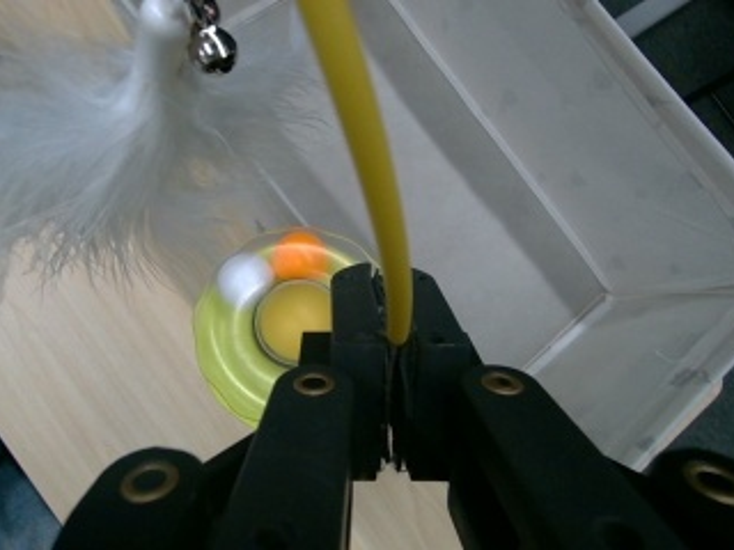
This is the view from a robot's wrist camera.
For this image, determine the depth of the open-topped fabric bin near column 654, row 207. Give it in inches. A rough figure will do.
17
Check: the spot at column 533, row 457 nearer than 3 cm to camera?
no
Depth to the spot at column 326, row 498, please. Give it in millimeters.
54
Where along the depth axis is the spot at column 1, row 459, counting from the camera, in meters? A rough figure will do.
0.46
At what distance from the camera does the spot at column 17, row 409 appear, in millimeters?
404
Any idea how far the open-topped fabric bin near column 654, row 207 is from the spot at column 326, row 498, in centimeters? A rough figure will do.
46
